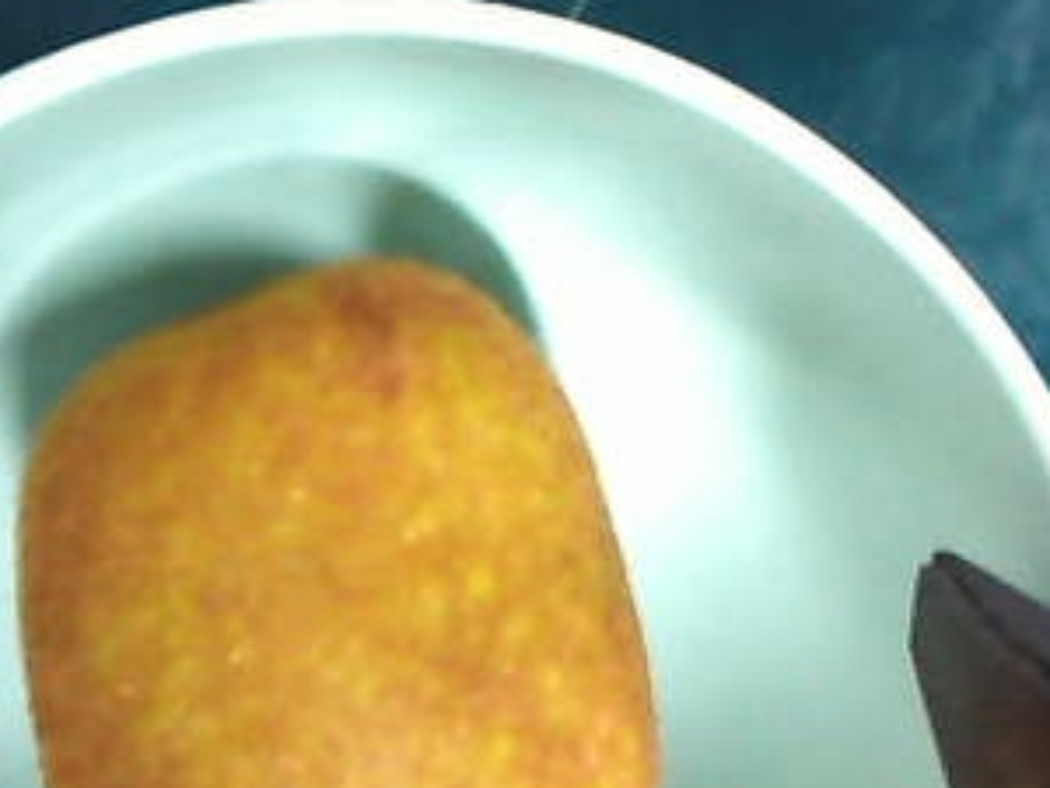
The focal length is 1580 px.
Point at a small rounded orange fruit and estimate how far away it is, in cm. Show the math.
Pixel: (334, 642)
Edges: (40, 733), (631, 602)
Span in pixels = √((631 − 40)² + (733 − 602)²) = 605 px
True span ≈ 5.4 cm
Distance = focal length × true span / span in pixels = 1580 × 5.4 / 605 = 14.1 cm
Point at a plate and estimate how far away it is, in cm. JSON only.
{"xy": [810, 408], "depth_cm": 16.3}
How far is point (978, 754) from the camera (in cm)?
11.1
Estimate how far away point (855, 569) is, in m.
0.165
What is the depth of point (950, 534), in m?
0.150
